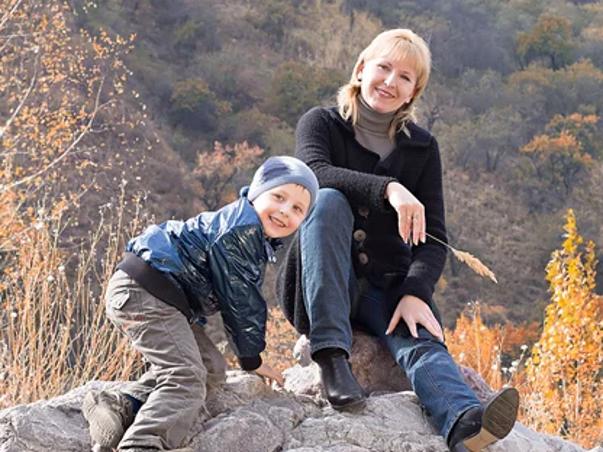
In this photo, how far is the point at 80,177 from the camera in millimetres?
18027

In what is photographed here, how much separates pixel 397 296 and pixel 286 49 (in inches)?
1004

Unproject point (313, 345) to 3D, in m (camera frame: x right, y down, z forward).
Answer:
(0.04, 0.34, 2.78)

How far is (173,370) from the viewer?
251cm

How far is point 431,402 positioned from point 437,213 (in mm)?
701

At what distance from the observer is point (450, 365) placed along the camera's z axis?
2782 millimetres

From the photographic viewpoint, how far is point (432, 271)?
3.00m

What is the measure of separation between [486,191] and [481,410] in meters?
23.0

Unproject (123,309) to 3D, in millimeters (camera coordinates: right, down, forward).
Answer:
(-459, 216, 2582)

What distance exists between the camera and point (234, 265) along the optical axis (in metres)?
2.61

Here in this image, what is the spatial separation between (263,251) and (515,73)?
28536mm

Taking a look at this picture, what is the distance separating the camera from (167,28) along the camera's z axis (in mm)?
26728

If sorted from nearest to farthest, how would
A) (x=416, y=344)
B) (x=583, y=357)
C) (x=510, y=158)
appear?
(x=416, y=344), (x=583, y=357), (x=510, y=158)

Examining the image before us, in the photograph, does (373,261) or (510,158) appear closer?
(373,261)

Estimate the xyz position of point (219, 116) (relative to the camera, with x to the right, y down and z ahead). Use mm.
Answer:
(-1999, -2676, 24092)

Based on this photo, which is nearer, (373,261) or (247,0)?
(373,261)

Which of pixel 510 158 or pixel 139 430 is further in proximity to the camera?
pixel 510 158

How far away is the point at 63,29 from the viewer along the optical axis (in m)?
8.30

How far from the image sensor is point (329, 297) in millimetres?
2769

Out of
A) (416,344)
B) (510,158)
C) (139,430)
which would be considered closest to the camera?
(139,430)

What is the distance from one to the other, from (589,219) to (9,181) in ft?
60.6

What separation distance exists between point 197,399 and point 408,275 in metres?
0.80

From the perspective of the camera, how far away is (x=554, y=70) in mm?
30731
